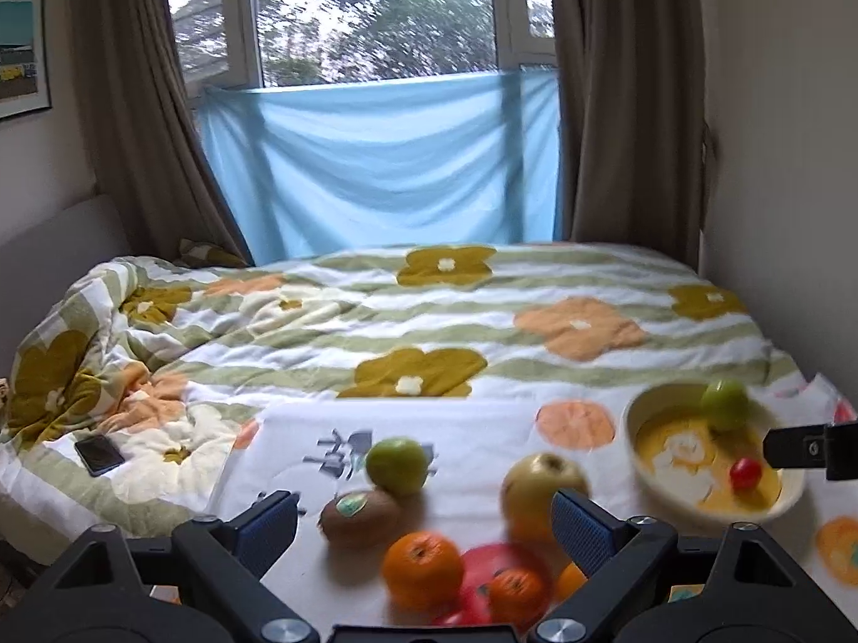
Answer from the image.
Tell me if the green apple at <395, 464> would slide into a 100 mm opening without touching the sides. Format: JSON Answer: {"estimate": true}
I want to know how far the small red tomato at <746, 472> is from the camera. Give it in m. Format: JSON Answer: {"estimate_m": 0.33}
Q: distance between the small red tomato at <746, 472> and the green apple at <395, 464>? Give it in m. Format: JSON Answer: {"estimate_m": 0.31}
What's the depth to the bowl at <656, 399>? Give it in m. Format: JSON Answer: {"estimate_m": 0.43}
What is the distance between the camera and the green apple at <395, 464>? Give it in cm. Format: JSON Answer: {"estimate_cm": 37}
